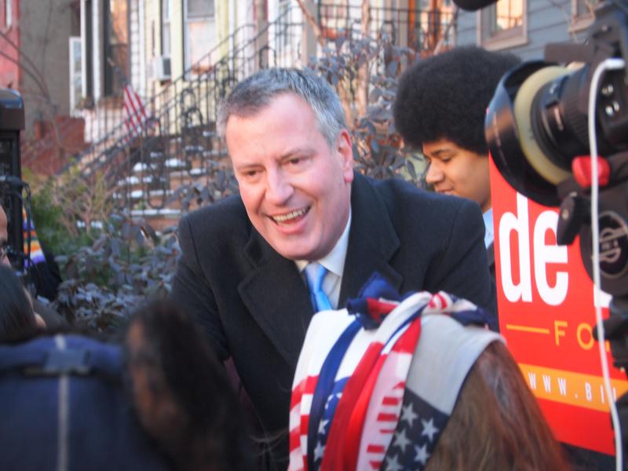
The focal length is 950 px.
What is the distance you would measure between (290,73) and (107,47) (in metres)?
19.1

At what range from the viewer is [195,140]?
1352 cm

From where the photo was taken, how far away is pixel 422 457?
1721mm

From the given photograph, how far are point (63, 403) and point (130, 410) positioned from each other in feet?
0.26

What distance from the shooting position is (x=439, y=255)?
9.32 ft

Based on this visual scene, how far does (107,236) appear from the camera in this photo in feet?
19.2

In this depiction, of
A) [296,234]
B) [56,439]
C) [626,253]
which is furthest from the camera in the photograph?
[296,234]

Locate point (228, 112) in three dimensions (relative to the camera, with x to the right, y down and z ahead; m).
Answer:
(-0.24, -0.35, 2.70)

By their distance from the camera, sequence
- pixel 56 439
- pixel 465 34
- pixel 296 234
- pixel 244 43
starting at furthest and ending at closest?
pixel 244 43
pixel 465 34
pixel 296 234
pixel 56 439

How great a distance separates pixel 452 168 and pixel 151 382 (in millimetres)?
2968

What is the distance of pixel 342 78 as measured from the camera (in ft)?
20.4

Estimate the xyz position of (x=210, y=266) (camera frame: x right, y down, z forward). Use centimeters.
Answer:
(-32, 9, 290)

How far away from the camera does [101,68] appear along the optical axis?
20.6 m

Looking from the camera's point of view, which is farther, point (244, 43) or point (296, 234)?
point (244, 43)

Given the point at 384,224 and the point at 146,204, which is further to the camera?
the point at 146,204

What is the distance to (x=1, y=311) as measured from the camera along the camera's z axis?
8.17 feet

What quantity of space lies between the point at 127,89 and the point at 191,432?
1504cm

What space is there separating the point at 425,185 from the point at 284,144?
2793mm

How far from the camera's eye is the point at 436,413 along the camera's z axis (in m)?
1.72

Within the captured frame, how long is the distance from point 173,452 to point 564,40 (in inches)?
358

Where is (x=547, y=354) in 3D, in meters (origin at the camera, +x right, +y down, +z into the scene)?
(0.69, 0.35, 2.81)

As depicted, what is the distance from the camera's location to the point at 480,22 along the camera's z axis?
11266 mm
